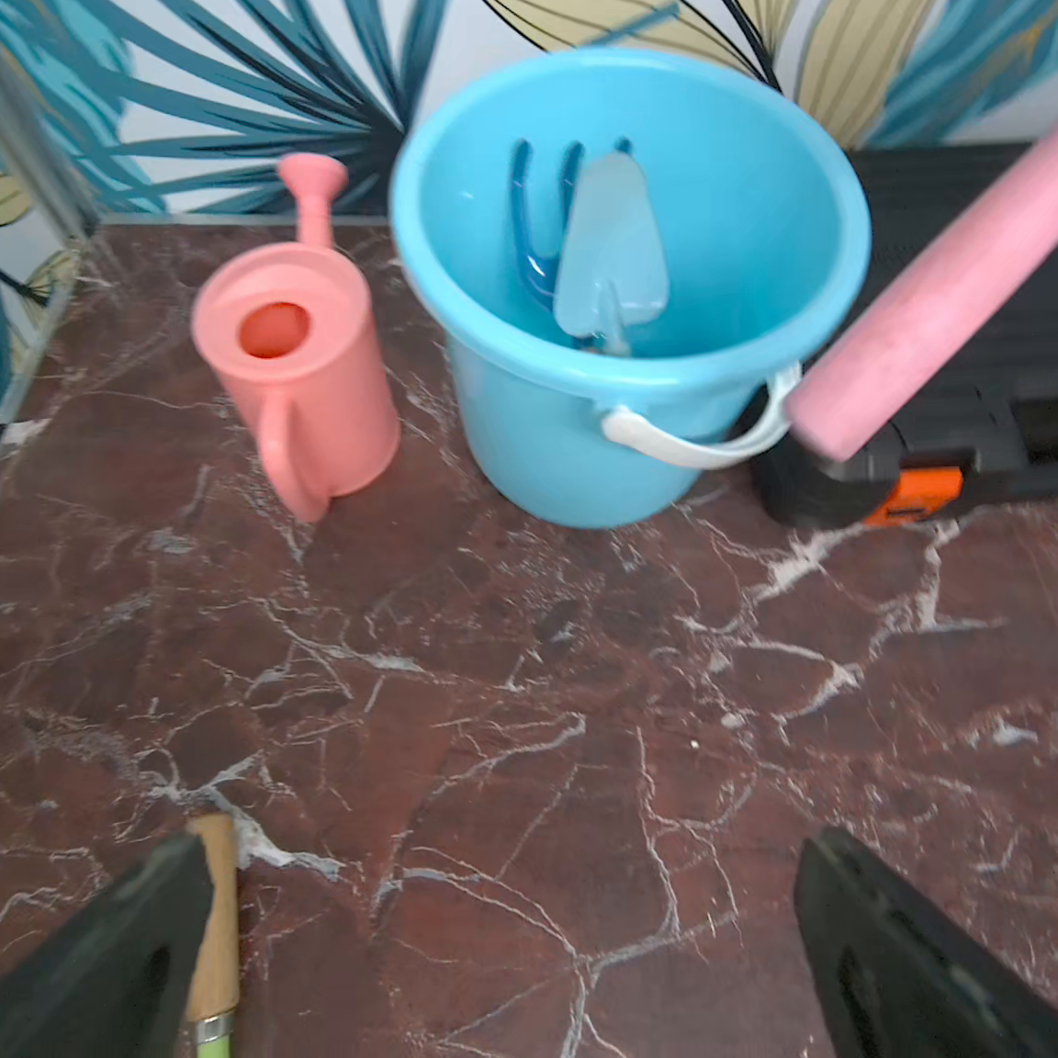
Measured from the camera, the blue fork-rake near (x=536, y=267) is 34.1 cm away.
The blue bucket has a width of 19.3 cm.
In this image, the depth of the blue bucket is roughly 31.2 cm.
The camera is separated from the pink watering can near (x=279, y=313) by 32.1 cm.
